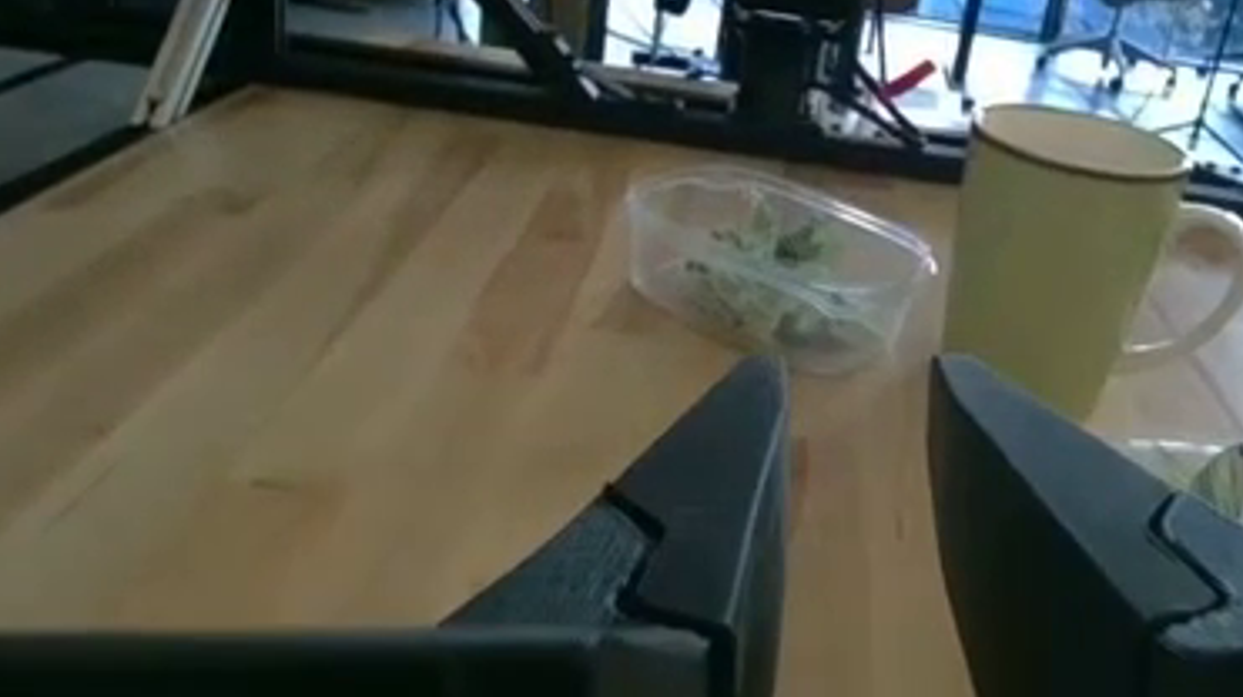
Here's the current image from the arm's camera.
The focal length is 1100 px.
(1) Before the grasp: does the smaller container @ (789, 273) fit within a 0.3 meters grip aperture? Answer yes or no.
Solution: yes
